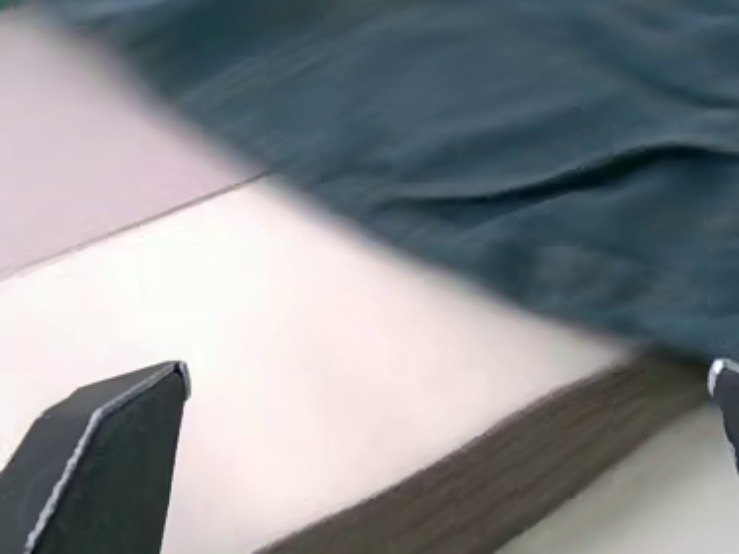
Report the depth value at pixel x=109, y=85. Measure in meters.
Somewhere near 0.358 m.
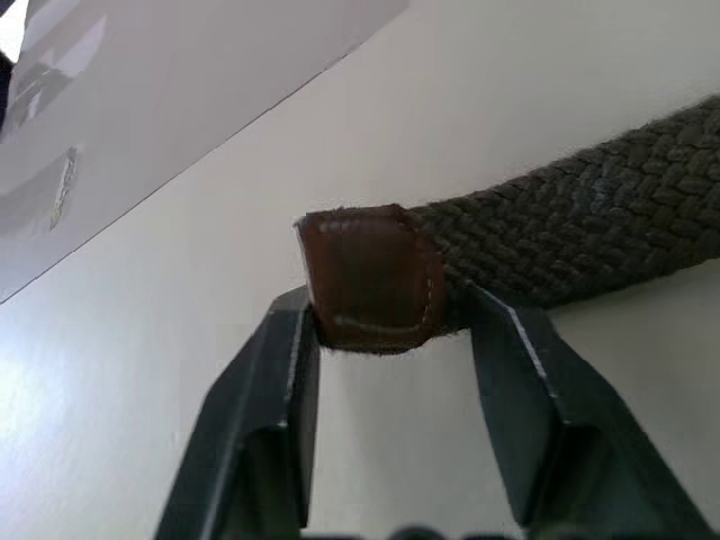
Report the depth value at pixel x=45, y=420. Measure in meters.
Somewhere near 0.179 m.
